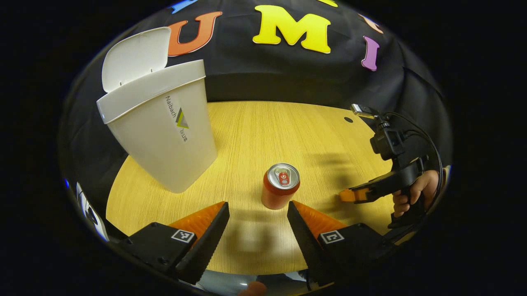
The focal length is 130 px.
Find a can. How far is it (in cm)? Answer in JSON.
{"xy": [280, 186], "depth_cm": 18.1}
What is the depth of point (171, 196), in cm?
25.3
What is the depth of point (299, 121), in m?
0.495
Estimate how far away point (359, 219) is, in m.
0.217
